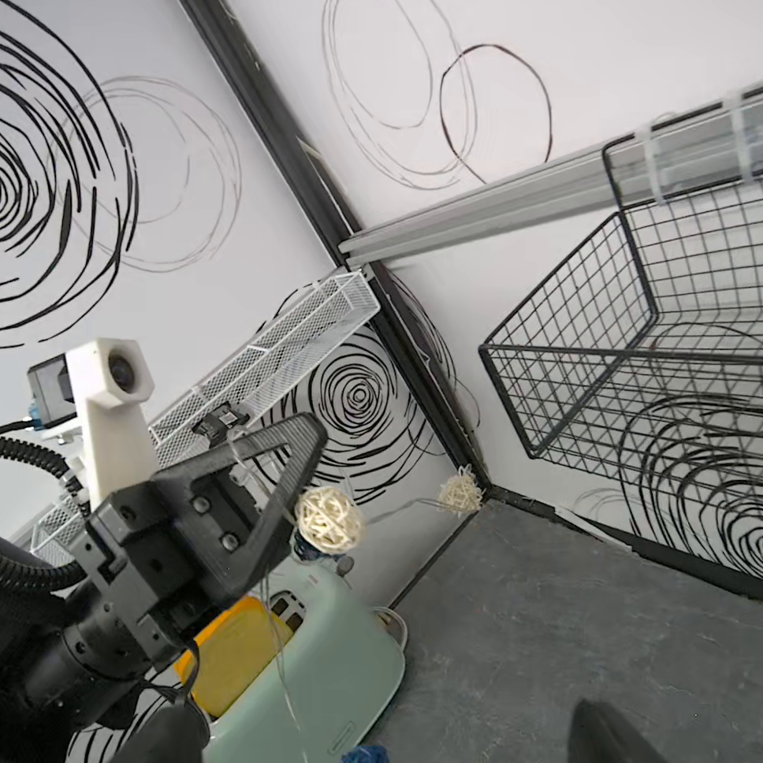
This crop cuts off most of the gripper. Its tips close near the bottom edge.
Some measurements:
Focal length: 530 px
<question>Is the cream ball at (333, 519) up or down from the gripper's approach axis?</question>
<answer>down</answer>
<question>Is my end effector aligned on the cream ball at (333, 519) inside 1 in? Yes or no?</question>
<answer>no</answer>
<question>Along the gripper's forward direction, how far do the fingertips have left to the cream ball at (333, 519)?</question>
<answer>136 mm</answer>
